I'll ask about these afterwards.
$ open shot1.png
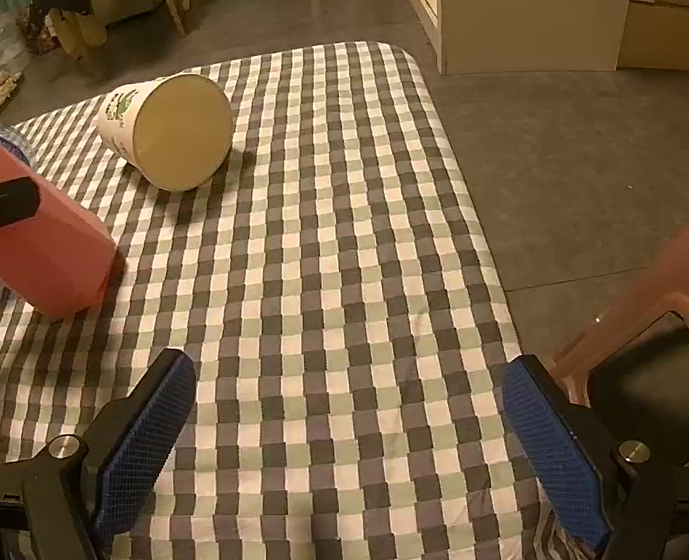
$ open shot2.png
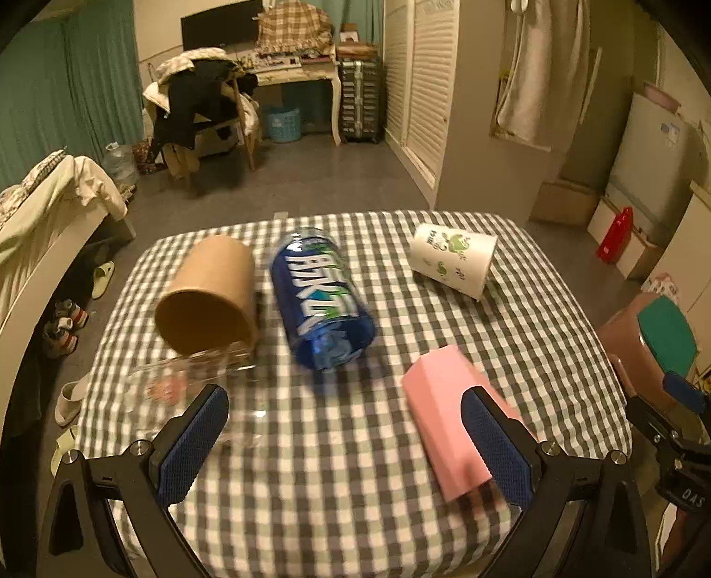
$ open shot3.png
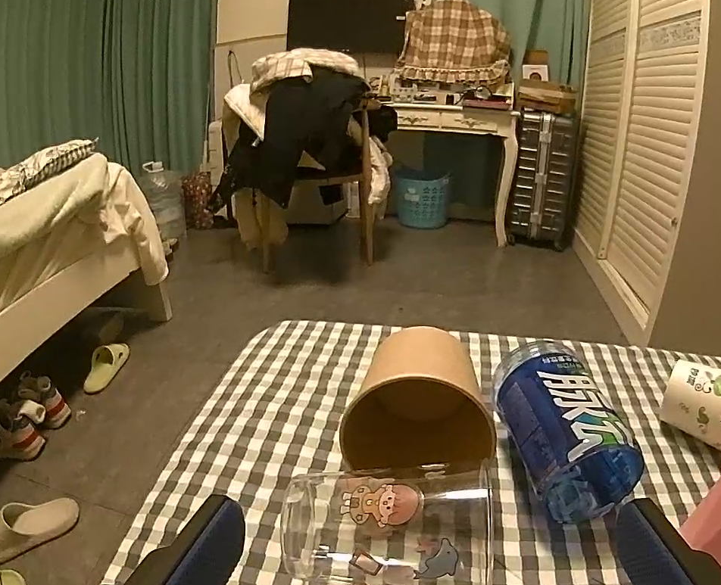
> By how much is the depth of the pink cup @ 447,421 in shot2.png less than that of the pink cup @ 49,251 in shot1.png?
1.4 in.
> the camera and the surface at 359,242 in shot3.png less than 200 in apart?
Yes.
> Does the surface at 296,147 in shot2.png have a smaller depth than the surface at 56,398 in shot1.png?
No.
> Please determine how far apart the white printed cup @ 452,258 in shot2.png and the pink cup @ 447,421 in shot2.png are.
6.2 in.
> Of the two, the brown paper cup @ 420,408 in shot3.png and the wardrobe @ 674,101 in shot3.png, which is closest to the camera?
The brown paper cup.
